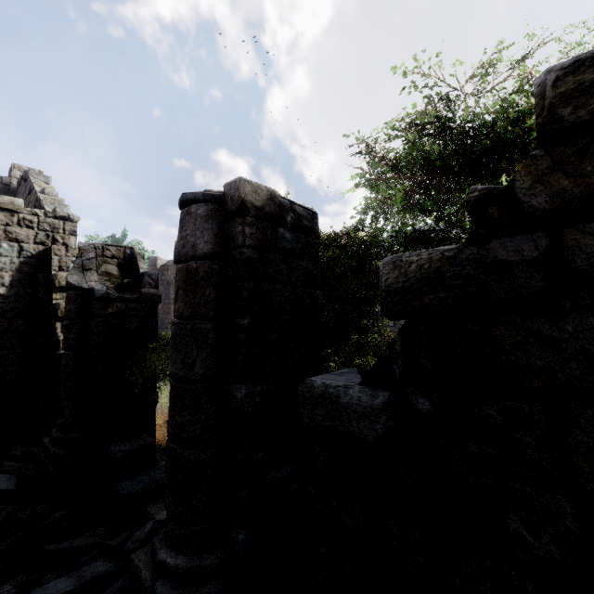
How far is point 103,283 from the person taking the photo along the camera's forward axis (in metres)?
6.75

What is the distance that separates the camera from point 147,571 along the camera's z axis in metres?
2.85

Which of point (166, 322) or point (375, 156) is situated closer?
point (375, 156)

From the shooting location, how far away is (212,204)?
3129mm

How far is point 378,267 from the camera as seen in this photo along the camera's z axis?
643 centimetres

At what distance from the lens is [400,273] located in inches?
83.8

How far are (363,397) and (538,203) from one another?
1.64 m

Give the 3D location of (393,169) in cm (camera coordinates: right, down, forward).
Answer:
(147, -193, 449)

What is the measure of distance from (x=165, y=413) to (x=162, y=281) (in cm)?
1908

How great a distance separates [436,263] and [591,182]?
83cm

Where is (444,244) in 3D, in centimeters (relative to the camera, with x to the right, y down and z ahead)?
(225, -80, 455)

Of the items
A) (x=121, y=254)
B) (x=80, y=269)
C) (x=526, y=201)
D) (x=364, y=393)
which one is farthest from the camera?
(x=121, y=254)

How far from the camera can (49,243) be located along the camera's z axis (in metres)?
9.89

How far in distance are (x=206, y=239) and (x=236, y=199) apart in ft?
1.70

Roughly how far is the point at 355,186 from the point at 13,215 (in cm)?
1138

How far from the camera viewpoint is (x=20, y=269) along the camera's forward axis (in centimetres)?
933

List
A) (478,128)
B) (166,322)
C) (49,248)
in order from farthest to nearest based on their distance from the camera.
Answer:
(166,322) → (49,248) → (478,128)

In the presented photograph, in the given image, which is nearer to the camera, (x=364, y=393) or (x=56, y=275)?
(x=364, y=393)

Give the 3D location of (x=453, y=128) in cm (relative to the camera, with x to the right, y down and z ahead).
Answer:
(174, -188, 331)

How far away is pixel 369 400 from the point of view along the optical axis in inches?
86.1

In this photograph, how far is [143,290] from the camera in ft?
21.8

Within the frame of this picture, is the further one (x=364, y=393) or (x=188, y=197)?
(x=188, y=197)

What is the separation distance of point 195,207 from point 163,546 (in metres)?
3.41
